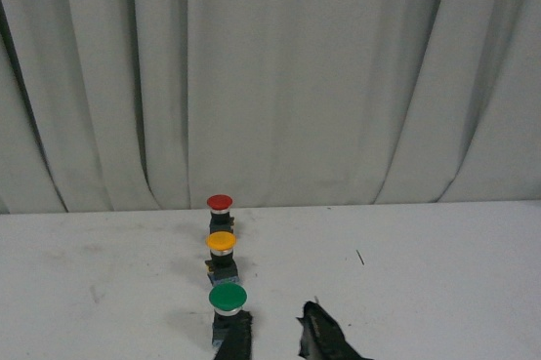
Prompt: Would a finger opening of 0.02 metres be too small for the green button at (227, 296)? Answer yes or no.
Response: Yes.

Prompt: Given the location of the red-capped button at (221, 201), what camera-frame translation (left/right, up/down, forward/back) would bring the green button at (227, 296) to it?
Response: Left: 0.010 metres, up: 0.107 metres, forward: 0.189 metres.

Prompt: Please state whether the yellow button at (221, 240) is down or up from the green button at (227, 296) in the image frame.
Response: Up.

